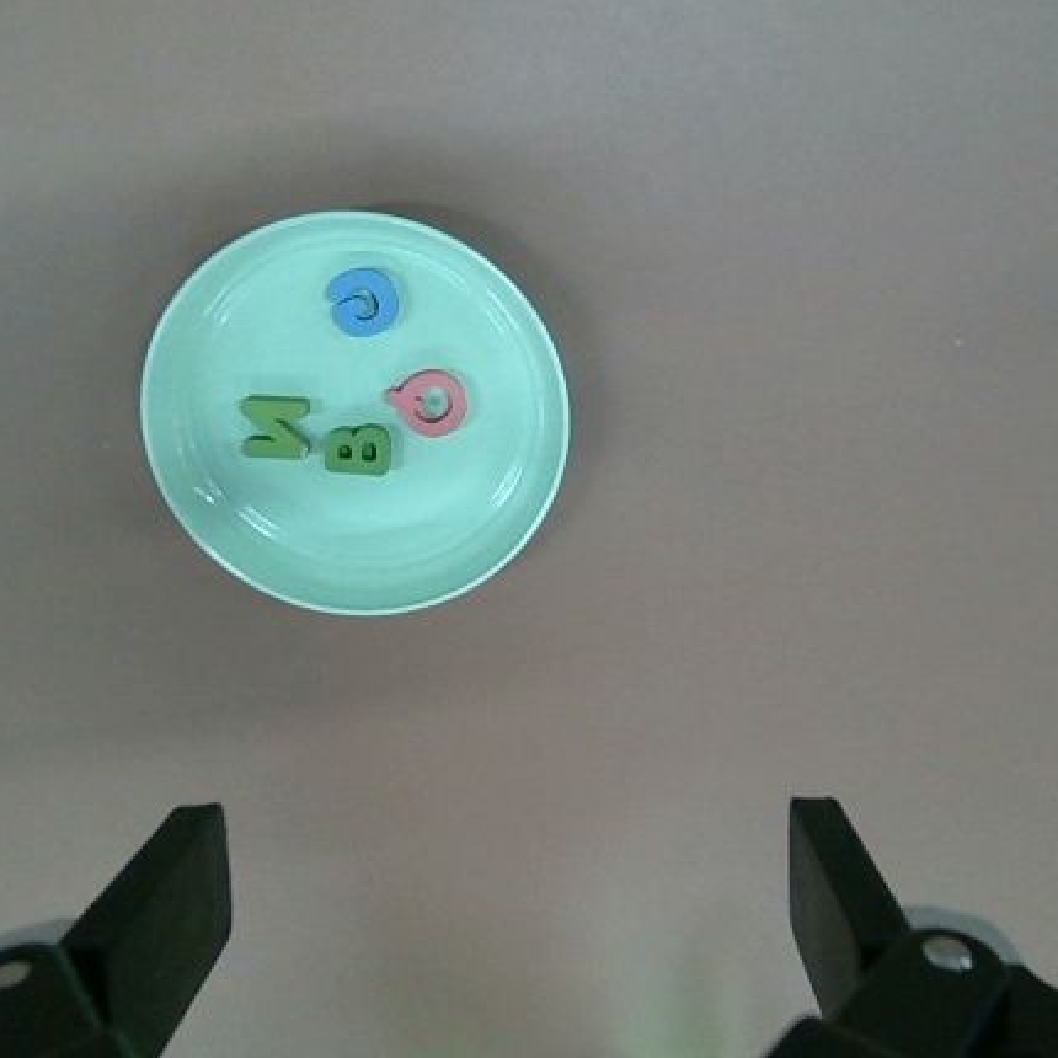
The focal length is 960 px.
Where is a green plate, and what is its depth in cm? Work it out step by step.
Pixel: (355, 498)
Opposite edges: (141, 413), (567, 413)
Size in pixels = 567 − 141 = 426 px
Actual size ≈ 19.6 cm
Depth = focal length × actual size ÷ size in pixels = 960 × 19.6 ÷ 426 = 44.2 cm
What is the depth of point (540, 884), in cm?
57.9
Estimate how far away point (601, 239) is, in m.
0.446
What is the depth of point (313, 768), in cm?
53.8
